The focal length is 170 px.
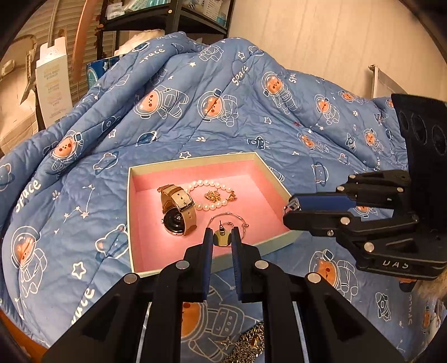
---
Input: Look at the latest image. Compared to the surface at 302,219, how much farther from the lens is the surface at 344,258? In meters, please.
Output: 0.090 meters
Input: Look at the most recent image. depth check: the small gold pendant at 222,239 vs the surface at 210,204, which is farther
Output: the surface at 210,204
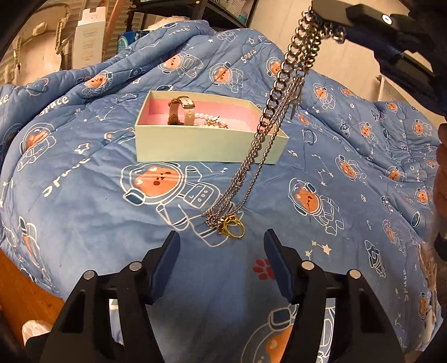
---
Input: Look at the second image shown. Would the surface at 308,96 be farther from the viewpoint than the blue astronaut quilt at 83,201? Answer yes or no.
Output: yes
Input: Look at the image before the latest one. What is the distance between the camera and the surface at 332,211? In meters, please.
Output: 0.106 meters
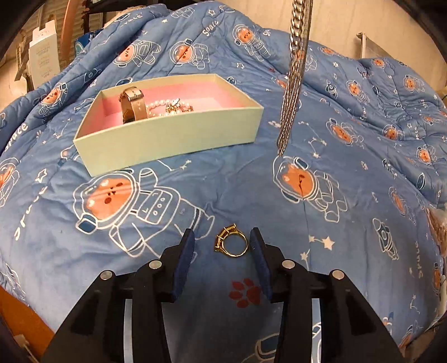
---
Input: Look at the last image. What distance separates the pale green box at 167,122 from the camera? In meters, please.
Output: 0.140 meters
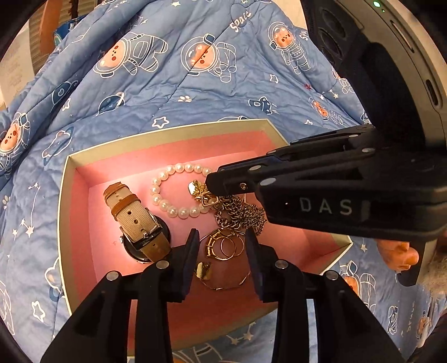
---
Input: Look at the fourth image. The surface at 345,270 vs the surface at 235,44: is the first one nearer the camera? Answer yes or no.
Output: yes
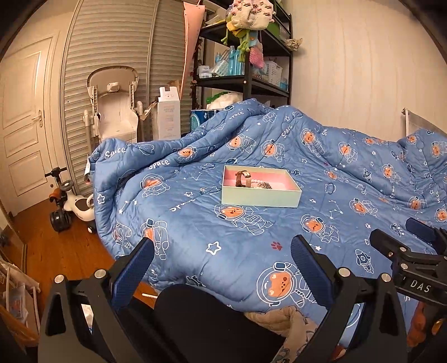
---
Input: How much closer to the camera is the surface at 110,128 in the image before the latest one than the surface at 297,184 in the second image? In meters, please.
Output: 0.058 meters
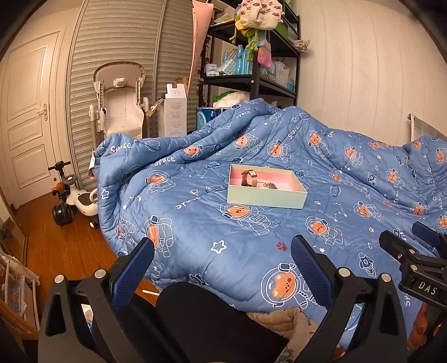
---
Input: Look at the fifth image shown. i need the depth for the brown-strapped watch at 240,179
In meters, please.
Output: 0.495 meters
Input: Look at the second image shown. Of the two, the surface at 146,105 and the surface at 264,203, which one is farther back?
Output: the surface at 146,105
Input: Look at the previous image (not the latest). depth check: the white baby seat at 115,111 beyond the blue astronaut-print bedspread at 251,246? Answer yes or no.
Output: yes
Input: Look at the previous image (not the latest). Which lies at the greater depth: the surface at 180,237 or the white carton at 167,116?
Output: the white carton at 167,116
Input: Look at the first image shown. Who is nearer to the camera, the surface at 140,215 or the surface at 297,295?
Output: the surface at 297,295
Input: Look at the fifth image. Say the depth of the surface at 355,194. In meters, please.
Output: 0.462 meters
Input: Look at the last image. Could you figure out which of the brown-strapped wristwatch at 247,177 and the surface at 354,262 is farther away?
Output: the brown-strapped wristwatch at 247,177
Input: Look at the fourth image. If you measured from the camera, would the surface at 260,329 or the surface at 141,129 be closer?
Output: the surface at 260,329
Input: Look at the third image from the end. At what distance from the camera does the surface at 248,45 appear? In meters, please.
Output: 0.243 meters
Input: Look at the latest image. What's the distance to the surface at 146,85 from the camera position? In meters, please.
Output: 1.325 meters
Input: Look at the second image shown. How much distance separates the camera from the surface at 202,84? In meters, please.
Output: 0.398 meters
